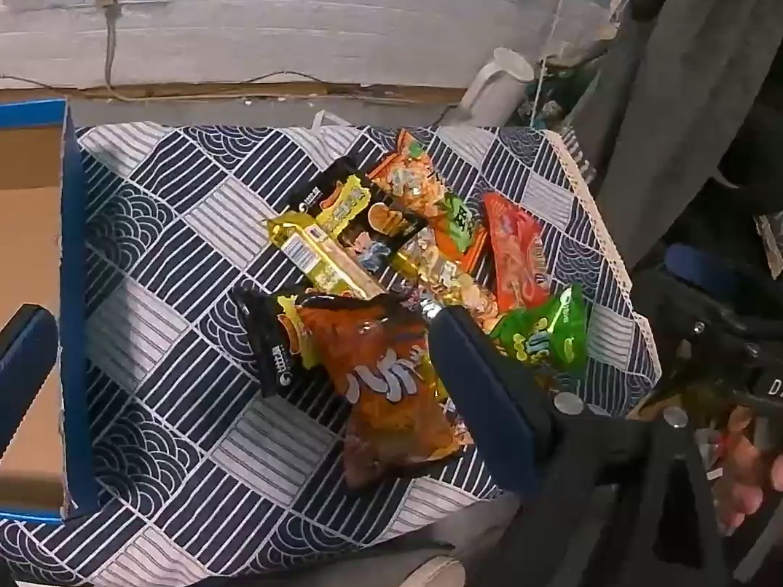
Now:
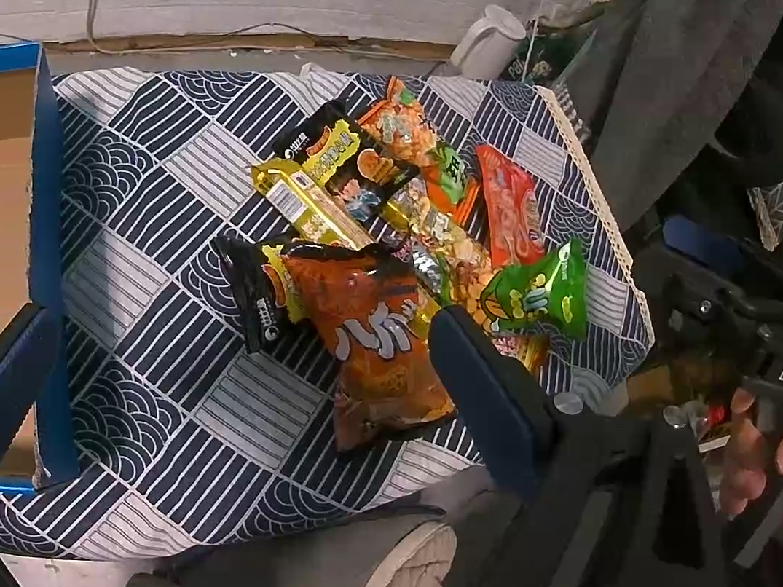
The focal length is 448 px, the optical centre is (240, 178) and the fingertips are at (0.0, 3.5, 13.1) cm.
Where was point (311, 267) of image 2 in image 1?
[323, 316]
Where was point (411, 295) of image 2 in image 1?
[418, 341]
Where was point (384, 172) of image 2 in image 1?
[394, 224]
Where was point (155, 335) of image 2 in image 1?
[175, 379]
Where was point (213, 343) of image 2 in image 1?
[230, 387]
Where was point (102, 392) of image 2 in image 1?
[123, 432]
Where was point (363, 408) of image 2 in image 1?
[372, 448]
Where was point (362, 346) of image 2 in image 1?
[371, 390]
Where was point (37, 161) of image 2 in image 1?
[65, 214]
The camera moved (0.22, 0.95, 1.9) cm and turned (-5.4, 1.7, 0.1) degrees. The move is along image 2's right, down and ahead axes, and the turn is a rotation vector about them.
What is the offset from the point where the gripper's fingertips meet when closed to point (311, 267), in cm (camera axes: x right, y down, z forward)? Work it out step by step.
In image 1: (323, 316)
Lens distortion: small
With the camera's turn undone = (323, 316) rotated by (5.4, -1.7, -0.1) degrees = (308, 270)
Disparity in x = 308 - 311 = -3 px, too small to triangulate
Depth by eye ≈ 30.0 cm
Right of the camera ≈ 4.9 cm
Down from the camera ≈ 6.1 cm
From the fingertips = (right, down, depth) - fingertips = (4.9, 6.1, 30.0) - (0.0, 3.5, 13.1) = (4.9, 2.6, 16.9) cm
Is that point where the fingertips would close? no
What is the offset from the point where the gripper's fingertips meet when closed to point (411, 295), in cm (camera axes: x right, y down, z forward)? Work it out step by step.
In image 1: (418, 341)
Lens distortion: too large to triangulate
Depth by eye ≈ 30.0 cm
Right of the camera ≈ 12.4 cm
Down from the camera ≈ 8.4 cm
From the fingertips = (right, down, depth) - fingertips = (12.4, 8.4, 30.0) - (0.0, 3.5, 13.1) = (12.4, 4.9, 16.9) cm
Is that point where the fingertips would close? no
